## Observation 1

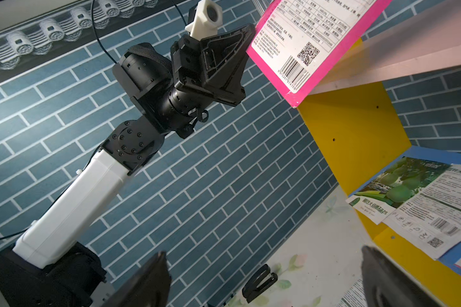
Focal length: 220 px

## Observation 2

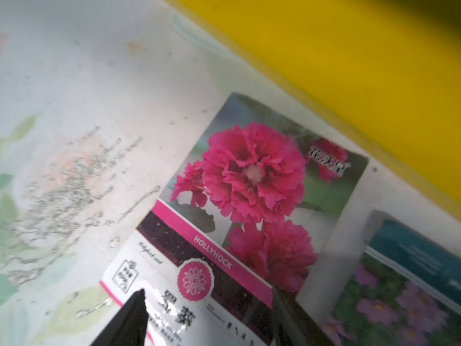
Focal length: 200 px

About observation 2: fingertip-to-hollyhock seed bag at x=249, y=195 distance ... 0.073m
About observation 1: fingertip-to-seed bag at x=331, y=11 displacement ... Right by 0.065m, up by 0.093m, forward by 0.165m
